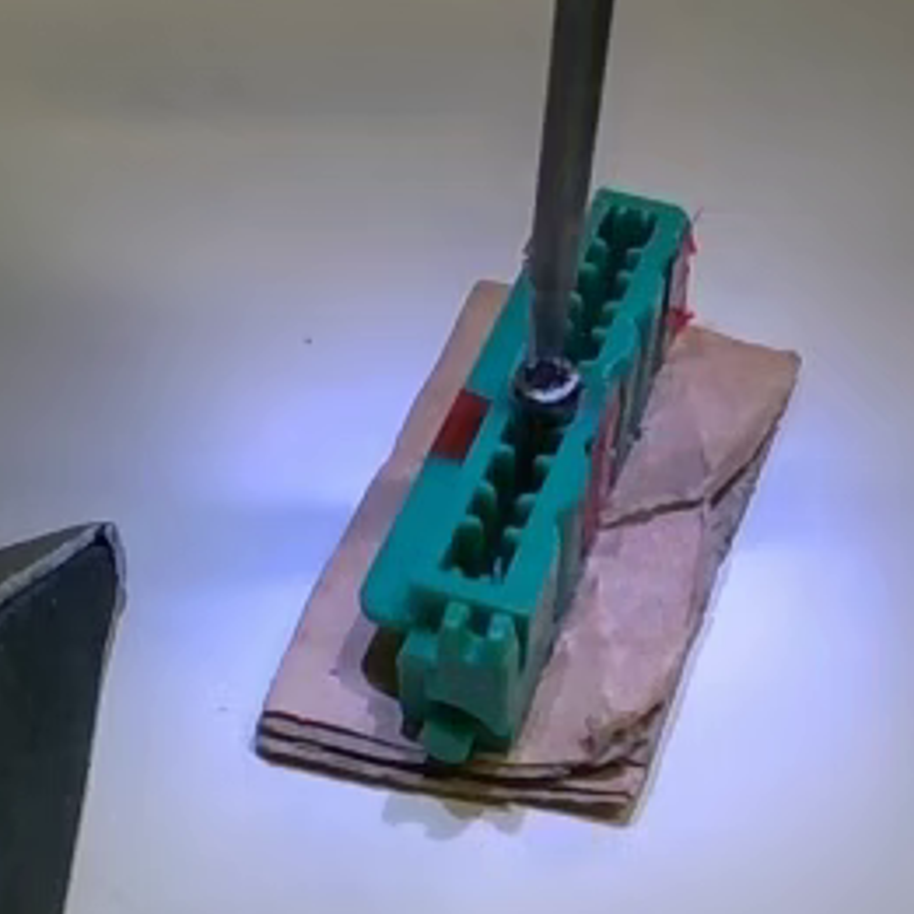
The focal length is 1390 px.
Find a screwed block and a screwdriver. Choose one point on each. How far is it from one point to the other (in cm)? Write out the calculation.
Screwed block: at (474, 572), depth ≈ 9.2 cm
Screwdriver: at (555, 383), depth ≈ 9.5 cm
Offset in the image plane ≈ 1.4 cm
Depth offset = 9.5 - 9.2 = 0.3 cm
Distance = √(offset in the image plane² + depth offset²) = √(1.4² + 0.3²) = 1.4 cm
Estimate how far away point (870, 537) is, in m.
0.11
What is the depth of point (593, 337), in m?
0.10
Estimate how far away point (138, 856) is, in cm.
9.1
